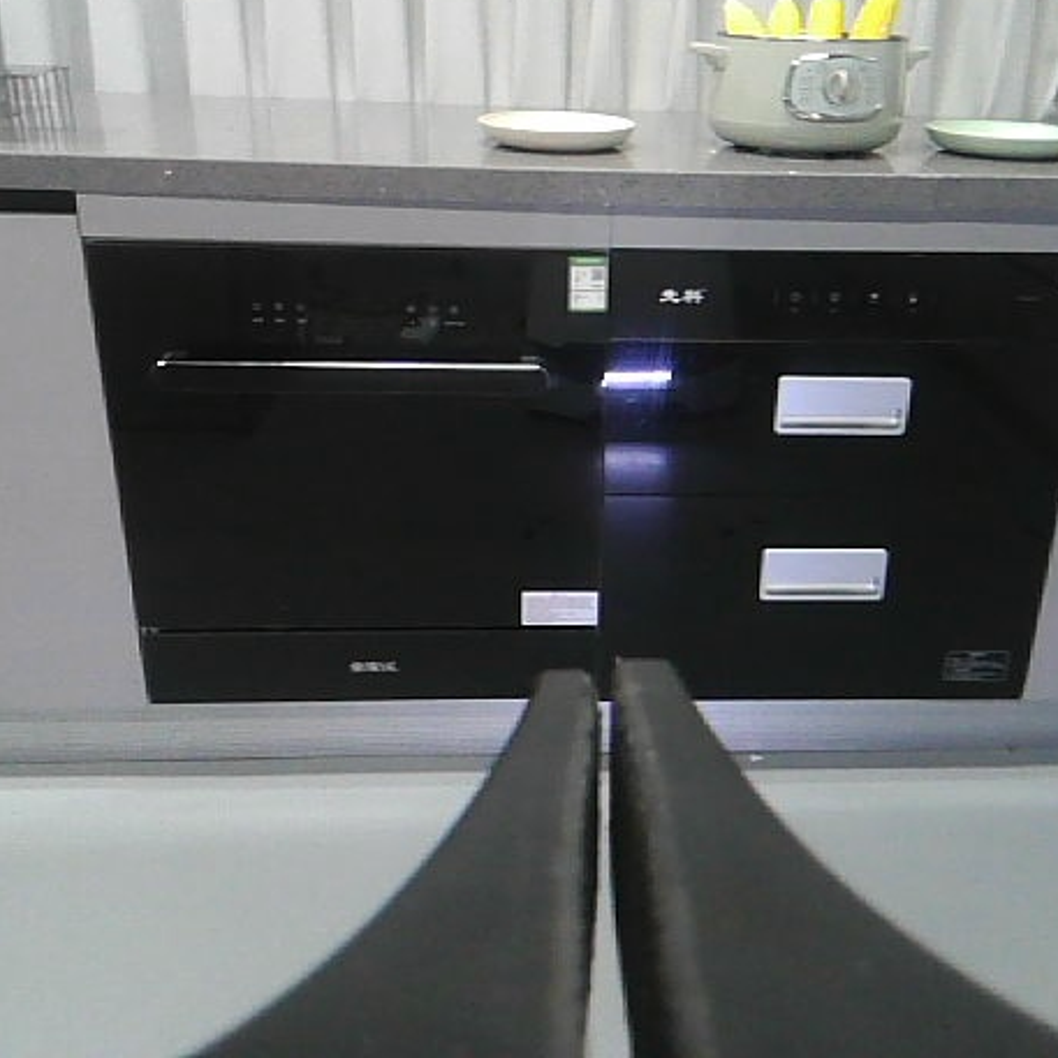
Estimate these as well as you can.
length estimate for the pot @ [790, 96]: 228 millimetres.
